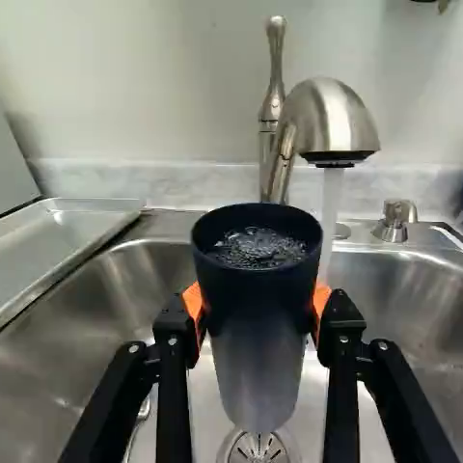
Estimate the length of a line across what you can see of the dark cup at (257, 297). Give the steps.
Real size ≈ 14.9 cm
Endpoints: (257, 204), (257, 431)
Apparent size = 431 - 204 = 227 px
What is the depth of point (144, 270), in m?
0.396
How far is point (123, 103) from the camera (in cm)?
42.8
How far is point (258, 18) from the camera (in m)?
0.346
